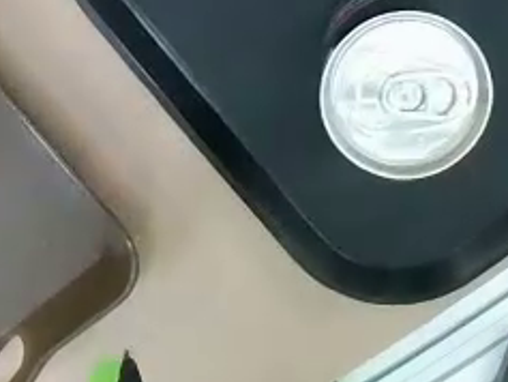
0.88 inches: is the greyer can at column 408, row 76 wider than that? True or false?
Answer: true
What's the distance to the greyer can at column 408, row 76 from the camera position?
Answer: 9.0 inches
